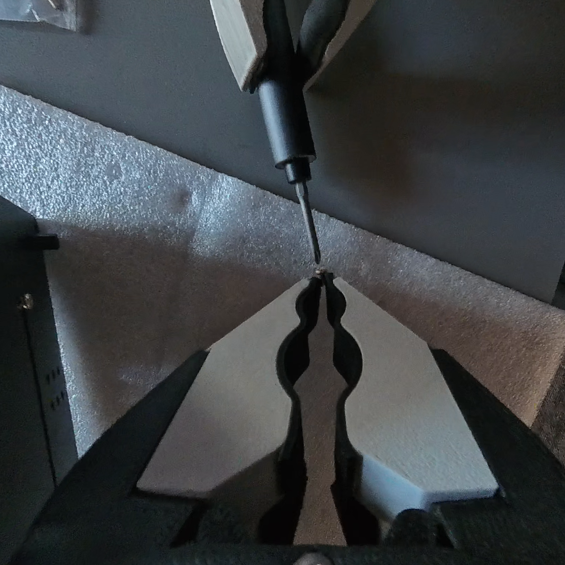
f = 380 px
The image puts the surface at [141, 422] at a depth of 0.079 m.
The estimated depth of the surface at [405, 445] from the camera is 0.067 m.
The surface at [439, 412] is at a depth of 0.073 m.
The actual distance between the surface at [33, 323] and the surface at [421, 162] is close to 0.160 m.
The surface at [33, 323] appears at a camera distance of 0.141 m.
